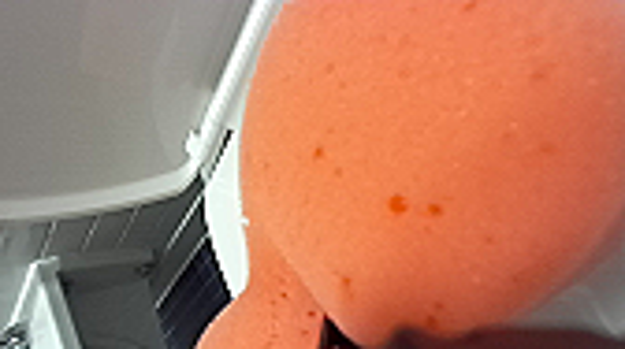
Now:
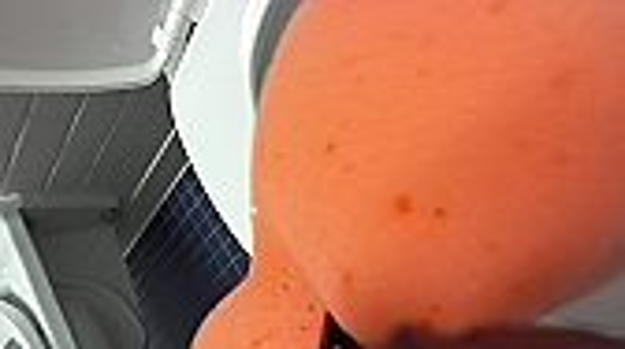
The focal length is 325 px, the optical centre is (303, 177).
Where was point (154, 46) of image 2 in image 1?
[188, 154]
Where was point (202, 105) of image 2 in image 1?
[238, 218]
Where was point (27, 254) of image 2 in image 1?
[63, 322]
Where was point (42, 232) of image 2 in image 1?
[79, 290]
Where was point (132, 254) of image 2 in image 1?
[165, 303]
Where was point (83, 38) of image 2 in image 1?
[115, 155]
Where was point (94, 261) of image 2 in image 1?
[128, 318]
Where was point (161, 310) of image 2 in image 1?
out of view
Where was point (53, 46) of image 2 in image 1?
[85, 167]
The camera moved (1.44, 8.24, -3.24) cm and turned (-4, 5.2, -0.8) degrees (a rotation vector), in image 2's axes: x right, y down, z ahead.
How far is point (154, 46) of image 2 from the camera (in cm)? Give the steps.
Match in image 1: (188, 154)
Lens distortion: small
With the camera's turn undone = (188, 154) rotated by (4, -5.2, 0.8) degrees = (153, 128)
Disparity in y = 128 - 46 = 82 px
Pixels from centre = 128 - 177 = -49 px
Depth = (focal length * move down - pixels from centre * move ahead) / disparity = (325 * 8.24 - (-49) * (-3.24)) / 82 = (2678 - 158.76) / 82 = 2519.24 / 82 = 30.7 cm
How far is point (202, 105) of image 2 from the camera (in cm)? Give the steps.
Match in image 1: (238, 218)
Lens distortion: small
With the camera's turn undone = (238, 218) rotated by (4, -5.2, 0.8) degrees = (207, 195)
Disparity in y = 195 - 105 = 90 px
Pixels from centre = 195 - 177 = 18 px
Depth = (focal length * move down - pixels from centre * move ahead) / disparity = (325 * 8.24 - 18 * (-3.24)) / 90 = (2678 - (-58.32)) / 90 = 2736.32 / 90 = 30.4 cm
